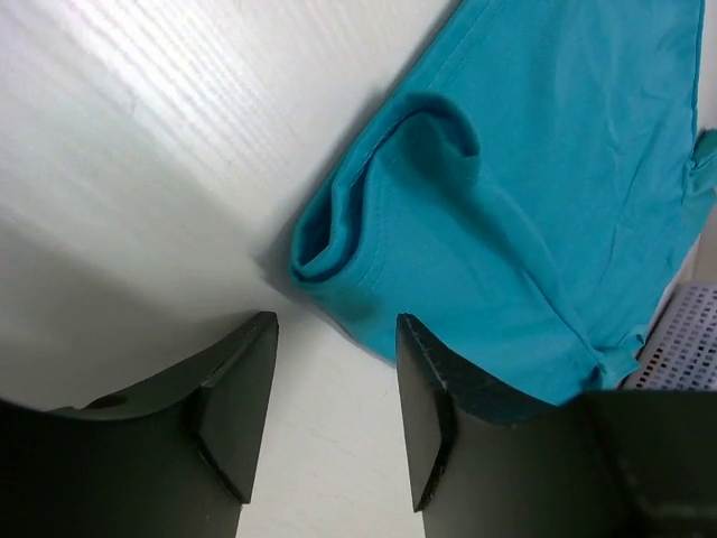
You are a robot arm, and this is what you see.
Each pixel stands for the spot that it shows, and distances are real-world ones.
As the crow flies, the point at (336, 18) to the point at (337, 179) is 1.8 inches.
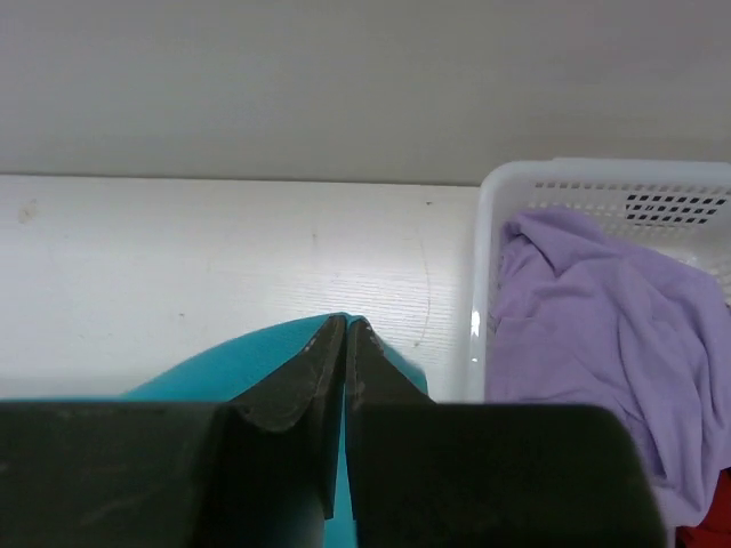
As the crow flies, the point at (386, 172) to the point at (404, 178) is 0.9 inches.
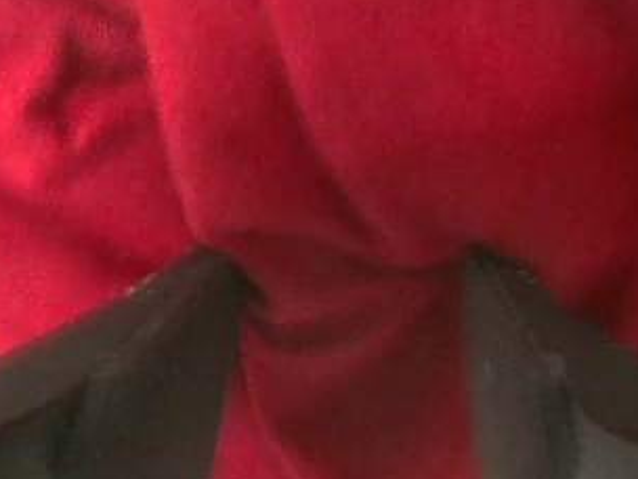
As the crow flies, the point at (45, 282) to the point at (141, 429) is 2.4 inches.
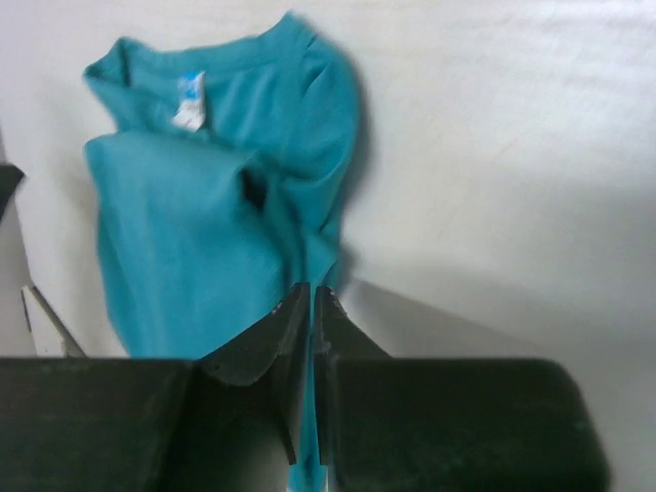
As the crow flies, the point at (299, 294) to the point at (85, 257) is 15.0 inches.
